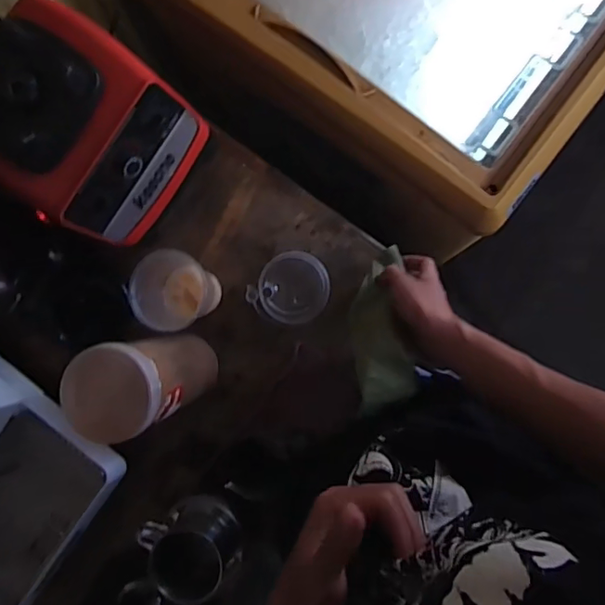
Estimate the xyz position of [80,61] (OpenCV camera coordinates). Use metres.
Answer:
(-0.217, -0.235, 0.531)

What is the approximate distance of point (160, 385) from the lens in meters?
0.501

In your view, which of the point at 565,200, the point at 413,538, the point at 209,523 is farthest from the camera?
the point at 565,200

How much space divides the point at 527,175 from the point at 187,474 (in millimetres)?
577

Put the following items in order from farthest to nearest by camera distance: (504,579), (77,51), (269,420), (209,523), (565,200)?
(565,200) > (269,420) > (209,523) > (77,51) > (504,579)

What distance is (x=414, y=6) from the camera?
0.691 meters

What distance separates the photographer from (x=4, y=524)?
0.657 m

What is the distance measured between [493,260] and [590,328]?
0.348m

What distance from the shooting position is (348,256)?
0.675 metres

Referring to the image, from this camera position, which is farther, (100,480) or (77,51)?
(100,480)

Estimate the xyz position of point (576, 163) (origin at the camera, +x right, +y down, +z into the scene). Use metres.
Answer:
(0.724, -0.366, 1.437)

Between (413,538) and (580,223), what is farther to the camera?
(580,223)

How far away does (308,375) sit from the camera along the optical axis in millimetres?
672

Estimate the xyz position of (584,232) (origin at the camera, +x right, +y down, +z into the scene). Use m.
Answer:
(0.765, -0.190, 1.479)

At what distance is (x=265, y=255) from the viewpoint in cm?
68.2

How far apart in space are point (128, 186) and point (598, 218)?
1.325 m

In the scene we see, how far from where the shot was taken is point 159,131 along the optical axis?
58.0 centimetres

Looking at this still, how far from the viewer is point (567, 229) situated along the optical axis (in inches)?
58.22

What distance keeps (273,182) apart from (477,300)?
876 millimetres

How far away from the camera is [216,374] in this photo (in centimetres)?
68.1

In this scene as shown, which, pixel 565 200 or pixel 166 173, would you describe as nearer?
pixel 166 173

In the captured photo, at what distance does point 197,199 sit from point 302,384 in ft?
0.879

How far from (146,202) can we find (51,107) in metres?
0.133
